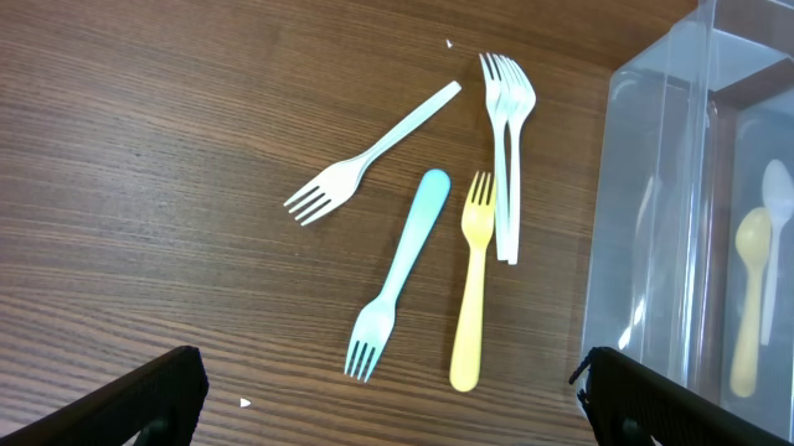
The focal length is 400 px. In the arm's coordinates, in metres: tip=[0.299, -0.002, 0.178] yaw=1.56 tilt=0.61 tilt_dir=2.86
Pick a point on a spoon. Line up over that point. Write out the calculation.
Spoon: pixel (753, 233)
Spot straight below the gripper: (344, 306)
Offset right in the image ≈ 0.360 m
Offset up in the image ≈ 0.063 m
Image right, in the arm's axes = (cos(yaw), sin(yaw)) = (cos(1.56), sin(1.56)) = (0.011, 1.000)
Image up, in the arm's axes = (-sin(yaw), cos(yaw)) = (-1.000, 0.011)
Move = offset right × image right + offset up × image up = 0.360 × (0.011, 1.000) + 0.063 × (-1.000, 0.011) = (-0.059, 0.361) m
Target = tip + move = (0.299, -0.002) + (-0.059, 0.361) = (0.240, 0.359) m
Length of the move = √((-0.059)² + 0.361²) = 0.366 m
Already lined up (within 0.02 m)? 0.366 ≥ 0.02, so no
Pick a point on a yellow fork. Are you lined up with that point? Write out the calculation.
Yellow fork: pixel (478, 211)
Spot straight below the gripper: (344, 306)
Offset right in the image ≈ 0.098 m
Offset up in the image ≈ 0.071 m
Image right, in the arm's axes = (cos(yaw), sin(yaw)) = (cos(1.56), sin(1.56)) = (0.011, 1.000)
Image up, in the arm's axes = (-sin(yaw), cos(yaw)) = (-1.000, 0.011)
Move = offset right × image right + offset up × image up = 0.098 × (0.011, 1.000) + 0.071 × (-1.000, 0.011) = (-0.070, 0.099) m
Target = tip + move = (0.299, -0.002) + (-0.070, 0.099) = (0.229, 0.097) m
Length of the move = √((-0.070)² + 0.099²) = 0.121 m
Lined up (within 0.02 m)? 0.121 ≥ 0.02, so no
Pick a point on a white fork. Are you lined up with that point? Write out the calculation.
White fork: pixel (329, 190)
Spot straight below the gripper: (344, 306)
Offset right in the image ≈ -0.013 m
Offset up in the image ≈ 0.082 m
Image right, in the arm's axes = (cos(yaw), sin(yaw)) = (cos(1.56), sin(1.56)) = (0.011, 1.000)
Image up, in the arm's axes = (-sin(yaw), cos(yaw)) = (-1.000, 0.011)
Move = offset right × image right + offset up × image up = -0.013 × (0.011, 1.000) + 0.082 × (-1.000, 0.011) = (-0.082, -0.012) m
Target = tip + move = (0.299, -0.002) + (-0.082, -0.012) = (0.217, -0.014) m
Length of the move = √((-0.082)² + (-0.012)²) = 0.083 m
Lined up (within 0.02 m)? 0.083 ≥ 0.02, so no
